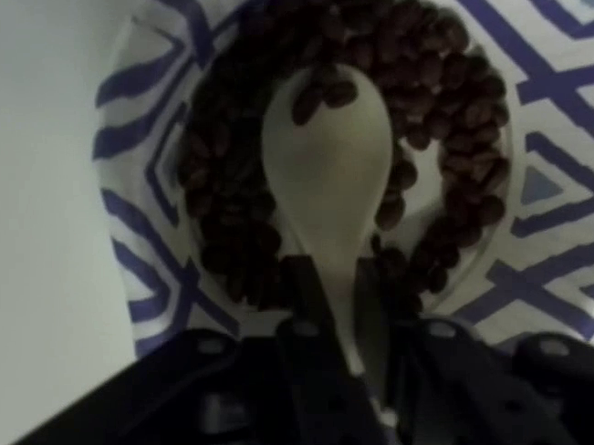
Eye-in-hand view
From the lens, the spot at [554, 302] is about 0.185 meters away.
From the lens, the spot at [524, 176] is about 0.185 meters away.
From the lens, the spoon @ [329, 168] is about 0.173 meters away.
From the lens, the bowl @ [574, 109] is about 0.175 meters away.
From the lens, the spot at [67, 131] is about 0.164 meters away.
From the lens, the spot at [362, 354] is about 0.161 meters away.
